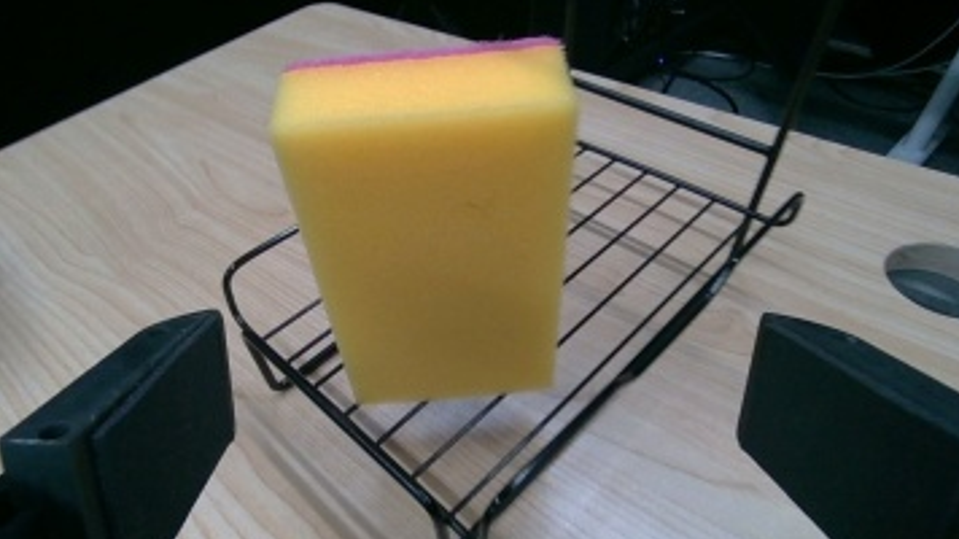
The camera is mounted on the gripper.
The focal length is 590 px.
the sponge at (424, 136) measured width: 7 cm
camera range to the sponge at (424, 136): 13 cm
